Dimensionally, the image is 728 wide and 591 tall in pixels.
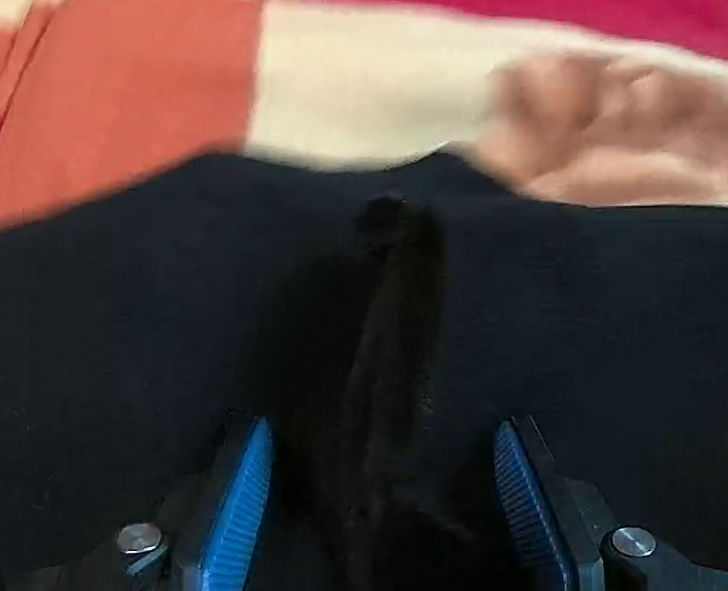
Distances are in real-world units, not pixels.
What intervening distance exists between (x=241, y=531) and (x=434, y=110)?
0.160 meters

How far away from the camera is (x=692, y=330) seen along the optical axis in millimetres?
131

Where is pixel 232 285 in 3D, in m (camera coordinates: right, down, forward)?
(-0.029, -0.002, 0.128)

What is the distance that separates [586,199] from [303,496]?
153 mm

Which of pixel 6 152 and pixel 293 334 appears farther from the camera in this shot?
pixel 6 152

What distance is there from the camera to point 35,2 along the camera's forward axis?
8.38 inches

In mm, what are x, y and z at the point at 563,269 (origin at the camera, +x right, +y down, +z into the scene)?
(45, -6, 126)

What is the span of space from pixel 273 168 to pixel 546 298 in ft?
0.249

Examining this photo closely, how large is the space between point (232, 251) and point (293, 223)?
17mm

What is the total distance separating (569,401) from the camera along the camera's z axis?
0.118 m

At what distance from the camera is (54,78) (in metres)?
0.181

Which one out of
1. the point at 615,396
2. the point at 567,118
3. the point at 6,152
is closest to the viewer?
the point at 615,396

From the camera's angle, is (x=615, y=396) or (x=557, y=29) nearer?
(x=615, y=396)

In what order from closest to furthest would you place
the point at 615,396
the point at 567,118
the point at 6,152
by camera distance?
the point at 615,396, the point at 6,152, the point at 567,118

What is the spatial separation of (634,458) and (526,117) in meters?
0.138

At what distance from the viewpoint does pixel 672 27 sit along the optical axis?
0.936 feet

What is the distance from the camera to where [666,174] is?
0.707ft

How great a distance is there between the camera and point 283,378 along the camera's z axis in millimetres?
123

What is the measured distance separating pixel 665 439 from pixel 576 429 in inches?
1.01

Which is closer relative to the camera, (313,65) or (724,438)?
(724,438)

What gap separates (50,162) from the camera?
0.543ft

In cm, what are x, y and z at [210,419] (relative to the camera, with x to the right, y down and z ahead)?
(-3.2, 2.6, 11.7)

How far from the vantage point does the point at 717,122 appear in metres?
0.230
